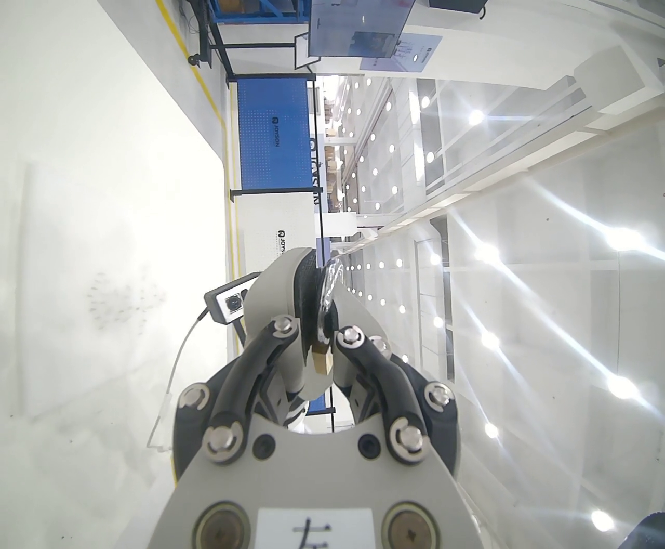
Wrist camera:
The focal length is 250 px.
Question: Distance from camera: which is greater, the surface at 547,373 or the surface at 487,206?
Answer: the surface at 487,206

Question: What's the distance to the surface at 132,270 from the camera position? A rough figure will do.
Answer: approx. 0.3 m

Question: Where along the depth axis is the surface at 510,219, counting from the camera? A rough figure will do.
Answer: approx. 6.8 m

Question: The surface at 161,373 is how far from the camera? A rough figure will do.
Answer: approx. 0.4 m

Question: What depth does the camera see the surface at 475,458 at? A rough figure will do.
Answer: approx. 6.3 m

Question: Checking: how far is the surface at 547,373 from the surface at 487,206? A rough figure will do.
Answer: approx. 4.8 m

